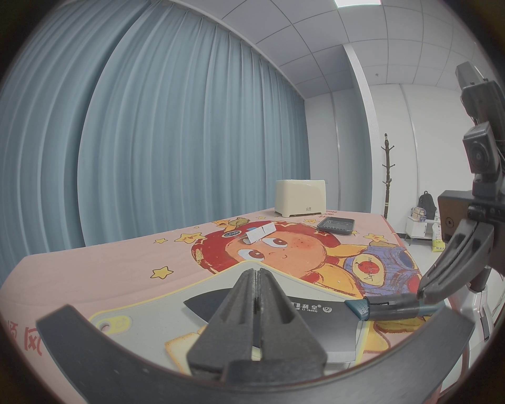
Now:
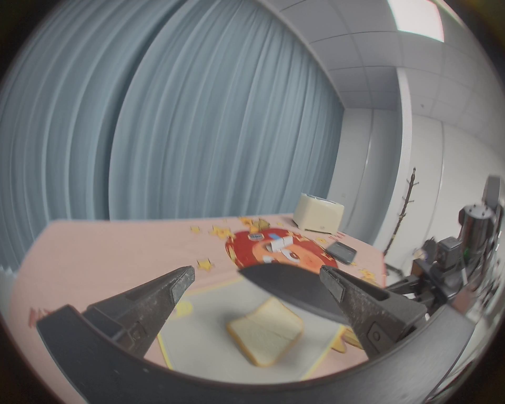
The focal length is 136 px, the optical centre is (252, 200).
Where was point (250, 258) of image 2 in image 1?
[221, 255]
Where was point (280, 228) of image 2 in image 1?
[261, 221]
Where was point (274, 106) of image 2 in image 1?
[232, 110]
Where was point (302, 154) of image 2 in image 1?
[274, 151]
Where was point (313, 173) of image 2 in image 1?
[290, 167]
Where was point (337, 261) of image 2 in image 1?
[334, 235]
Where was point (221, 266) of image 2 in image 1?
[181, 270]
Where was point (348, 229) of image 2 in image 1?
[340, 208]
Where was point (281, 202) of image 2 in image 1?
[265, 203]
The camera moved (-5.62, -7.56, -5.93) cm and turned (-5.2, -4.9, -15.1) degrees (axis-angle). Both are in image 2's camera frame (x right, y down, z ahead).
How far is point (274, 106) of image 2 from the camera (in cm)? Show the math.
Same point in image 1: (232, 110)
Lens distortion: too large to triangulate
Estimated depth ≈ 113.8 cm
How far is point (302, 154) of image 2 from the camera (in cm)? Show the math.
Same point in image 1: (274, 151)
Lens distortion: small
Corrected for the turn = (274, 151) rotated by (5.2, 4.9, 15.1) degrees = (302, 145)
Parallax in y = 145 − 154 = -9 px, too small to triangulate
Estimated depth ≈ 164.8 cm
